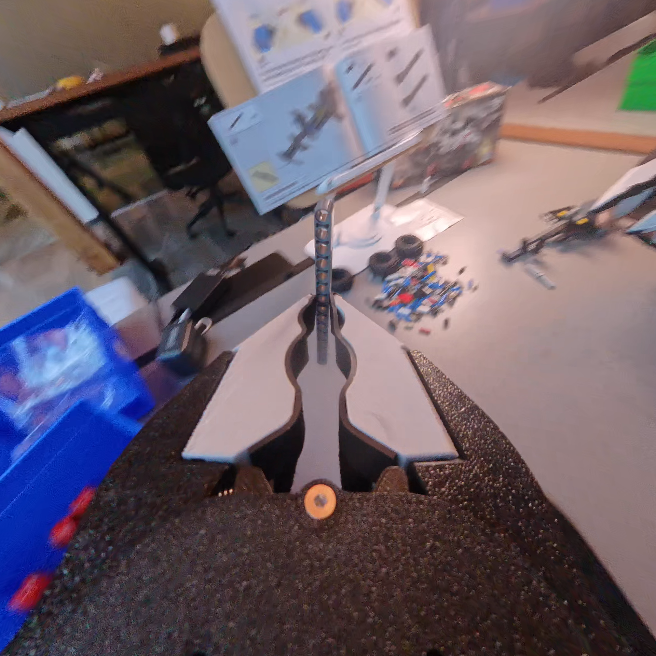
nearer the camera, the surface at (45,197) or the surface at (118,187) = The surface at (45,197).
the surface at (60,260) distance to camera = 258 centimeters.
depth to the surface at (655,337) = 33 centimeters.
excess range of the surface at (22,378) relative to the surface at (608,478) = 18 centimeters.
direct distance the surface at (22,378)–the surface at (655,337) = 88 centimeters.
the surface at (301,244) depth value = 63 centimeters.
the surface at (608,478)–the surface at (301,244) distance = 59 centimeters.
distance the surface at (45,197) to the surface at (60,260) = 107 centimeters.
